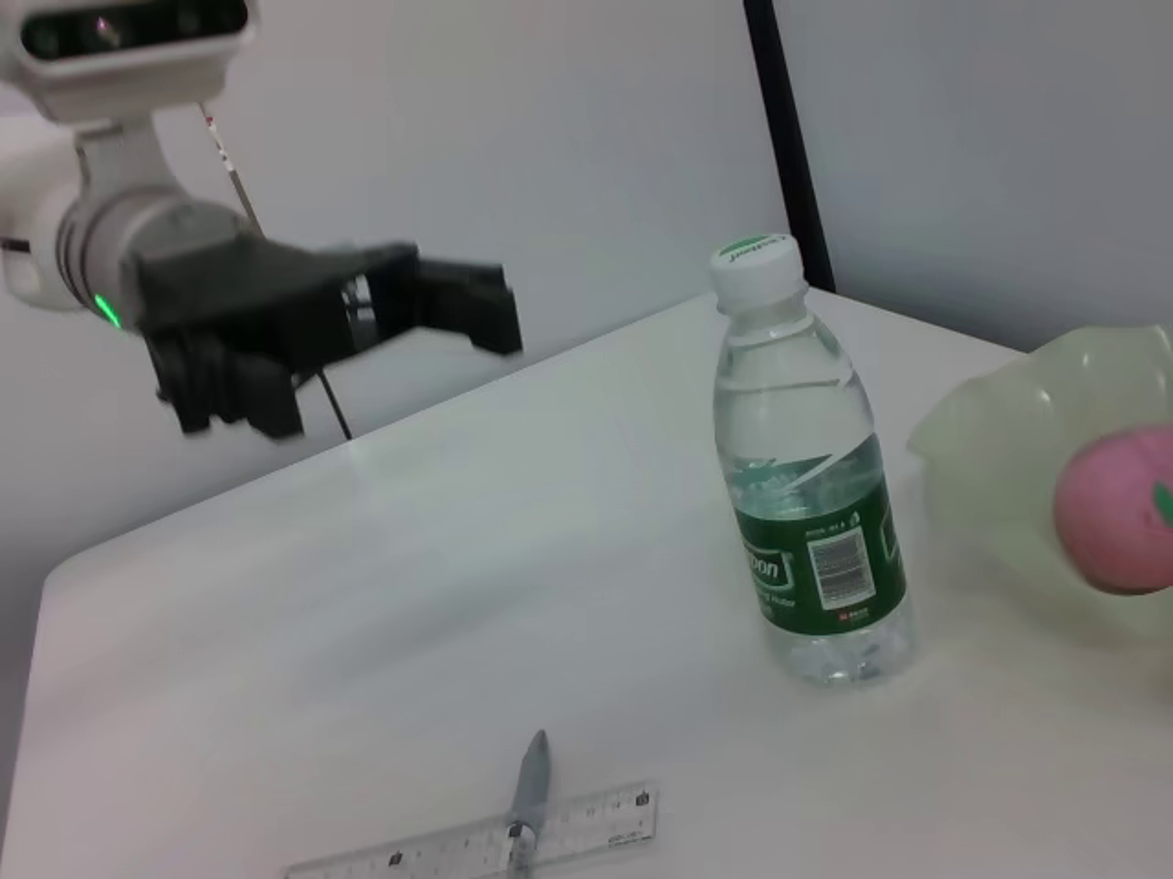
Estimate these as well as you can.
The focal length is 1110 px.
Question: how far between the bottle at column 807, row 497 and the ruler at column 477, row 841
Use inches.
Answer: roughly 7.0 inches

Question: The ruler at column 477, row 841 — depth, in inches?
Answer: roughly 16.4 inches

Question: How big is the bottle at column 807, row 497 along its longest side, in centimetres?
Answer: roughly 17.6 centimetres

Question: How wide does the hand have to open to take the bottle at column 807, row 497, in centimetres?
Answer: roughly 5.8 centimetres

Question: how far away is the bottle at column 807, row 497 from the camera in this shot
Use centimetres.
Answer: roughly 40.1 centimetres

